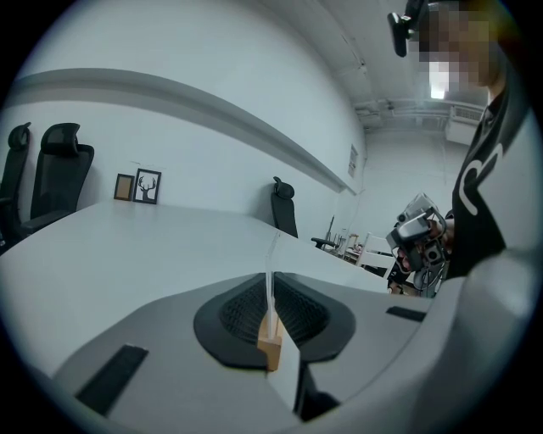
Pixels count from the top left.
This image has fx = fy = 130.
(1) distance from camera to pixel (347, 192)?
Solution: About 214.6 cm.
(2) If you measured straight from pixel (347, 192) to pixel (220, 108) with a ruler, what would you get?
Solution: Best guess: 231.3 cm.
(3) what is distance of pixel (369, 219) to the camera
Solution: Around 213.3 cm.
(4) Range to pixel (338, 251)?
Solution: Maybe 227.1 cm.
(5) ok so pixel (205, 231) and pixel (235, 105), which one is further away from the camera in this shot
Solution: Pixel (235, 105), it's more distant.
